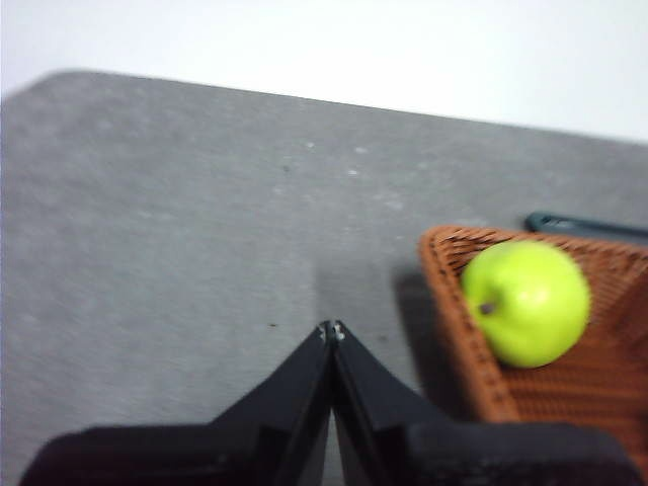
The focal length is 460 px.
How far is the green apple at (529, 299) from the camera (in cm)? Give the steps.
Physical size ≈ 7.0 cm
Endpoints: (494, 245), (564, 352)
Size in the image = √((564 - 494)² + (352 - 245)²) = 128 px
Distance from the camera = focal length · physical size / size in the image = 460 · 7.0 / 128 = 25.2 cm
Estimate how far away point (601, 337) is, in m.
0.330
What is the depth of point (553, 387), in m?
0.278
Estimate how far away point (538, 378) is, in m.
0.282
